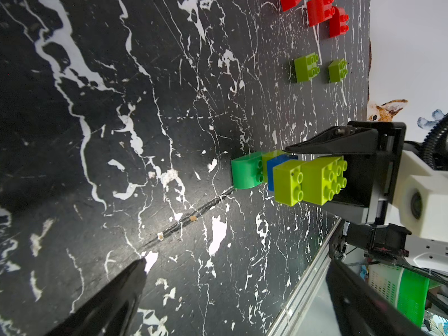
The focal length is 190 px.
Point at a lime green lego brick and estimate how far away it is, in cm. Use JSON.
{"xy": [288, 176], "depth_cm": 15.9}
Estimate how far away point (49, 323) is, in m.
0.117
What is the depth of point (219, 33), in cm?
18.1
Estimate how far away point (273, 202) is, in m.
0.279
